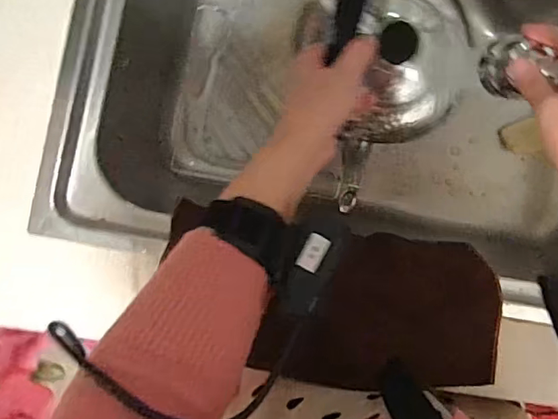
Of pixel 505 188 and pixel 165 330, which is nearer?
pixel 165 330

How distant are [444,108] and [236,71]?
29.8 cm

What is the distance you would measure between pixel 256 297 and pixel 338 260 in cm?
24.9

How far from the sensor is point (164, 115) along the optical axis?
678mm

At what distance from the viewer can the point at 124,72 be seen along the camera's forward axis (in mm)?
557

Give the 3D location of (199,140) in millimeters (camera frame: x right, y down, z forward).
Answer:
(-102, -97, 707)

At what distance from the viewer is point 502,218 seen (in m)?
0.694

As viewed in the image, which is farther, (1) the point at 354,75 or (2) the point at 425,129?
(2) the point at 425,129

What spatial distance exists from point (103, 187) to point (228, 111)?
211 millimetres

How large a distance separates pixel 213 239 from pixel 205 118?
15.42 inches

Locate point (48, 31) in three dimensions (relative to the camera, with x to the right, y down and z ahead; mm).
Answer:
(-243, -197, 586)

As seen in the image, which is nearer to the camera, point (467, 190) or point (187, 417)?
point (187, 417)

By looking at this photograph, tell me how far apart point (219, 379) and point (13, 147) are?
0.409m

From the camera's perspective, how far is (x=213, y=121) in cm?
70.4

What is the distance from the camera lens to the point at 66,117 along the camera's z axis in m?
0.520

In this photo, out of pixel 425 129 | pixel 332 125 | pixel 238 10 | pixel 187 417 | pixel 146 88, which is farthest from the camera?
pixel 238 10

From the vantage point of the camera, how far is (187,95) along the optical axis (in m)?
0.689

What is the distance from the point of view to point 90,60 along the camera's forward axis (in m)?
0.517

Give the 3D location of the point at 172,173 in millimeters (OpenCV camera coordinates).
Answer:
(-128, -50, 681)

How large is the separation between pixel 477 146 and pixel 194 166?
1.281ft

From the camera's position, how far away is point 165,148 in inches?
26.94

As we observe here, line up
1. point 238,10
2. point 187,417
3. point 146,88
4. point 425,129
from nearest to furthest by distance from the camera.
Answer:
point 187,417 → point 425,129 → point 146,88 → point 238,10

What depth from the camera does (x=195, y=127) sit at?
71.1 cm
